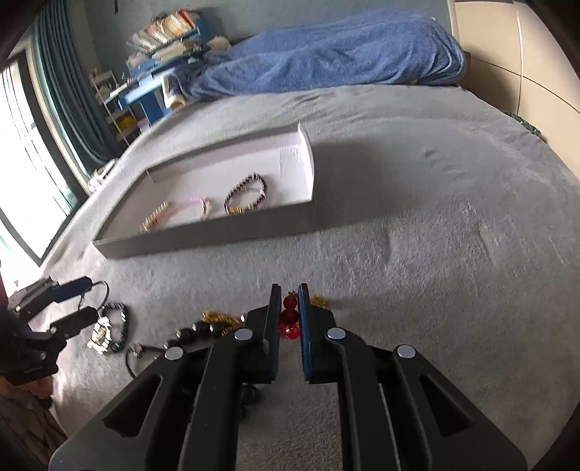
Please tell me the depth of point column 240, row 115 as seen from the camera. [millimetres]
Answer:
545 mm
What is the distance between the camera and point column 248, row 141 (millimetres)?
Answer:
317 mm
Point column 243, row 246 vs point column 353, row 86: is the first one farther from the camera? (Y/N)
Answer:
N
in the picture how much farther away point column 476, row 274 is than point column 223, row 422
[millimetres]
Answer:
91 mm
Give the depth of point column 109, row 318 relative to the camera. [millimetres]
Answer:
174 mm
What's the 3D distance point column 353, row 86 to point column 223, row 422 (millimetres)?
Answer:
825 mm
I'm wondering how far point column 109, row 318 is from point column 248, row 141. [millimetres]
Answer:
305 mm
